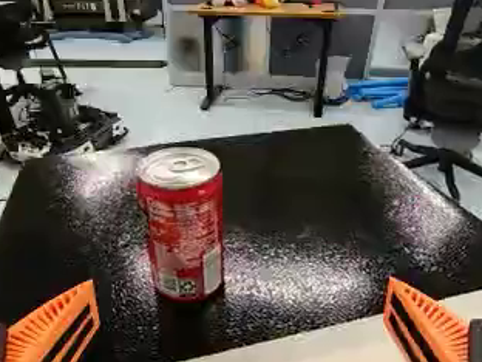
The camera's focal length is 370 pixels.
End to end, the red can seen at 181,229 spans about 115 millimeters.
Along the camera's viewing axis, the red can seen at 181,229 is 249 millimeters out.
Measured across, the red can seen at 181,229 comes to 51 millimeters.
